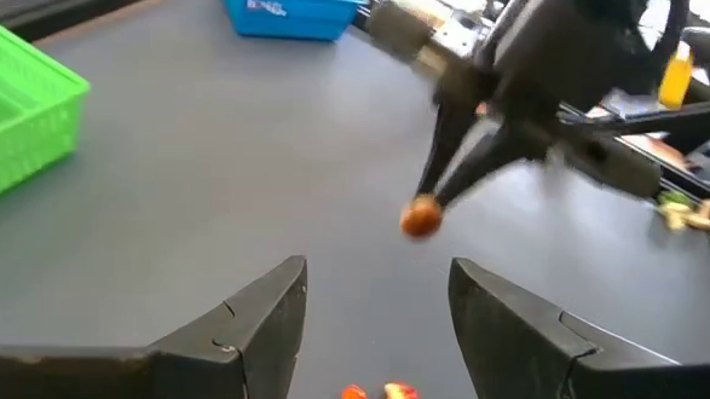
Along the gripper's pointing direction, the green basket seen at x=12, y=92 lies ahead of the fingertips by 17.9 centimeters.
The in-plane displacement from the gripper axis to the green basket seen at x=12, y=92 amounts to 23.1 centimeters to the left and 4.0 centimeters up.
